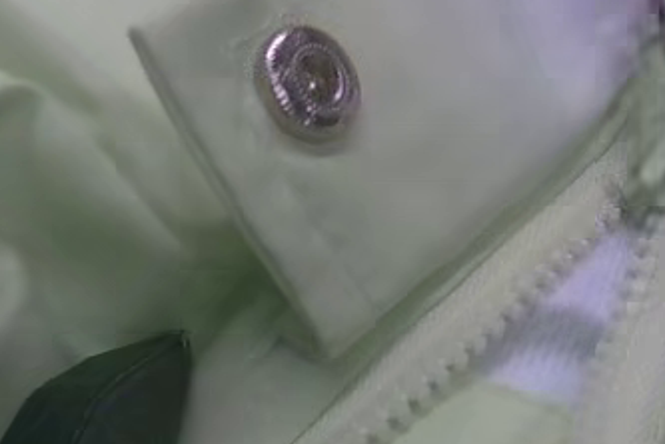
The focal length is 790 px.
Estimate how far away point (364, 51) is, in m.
0.090
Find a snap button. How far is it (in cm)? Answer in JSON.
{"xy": [308, 79], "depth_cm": 8.5}
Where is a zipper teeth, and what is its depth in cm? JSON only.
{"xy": [392, 415], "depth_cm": 9.4}
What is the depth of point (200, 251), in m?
0.093
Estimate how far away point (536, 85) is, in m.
0.105
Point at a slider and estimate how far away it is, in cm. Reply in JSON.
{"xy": [660, 45], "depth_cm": 11.6}
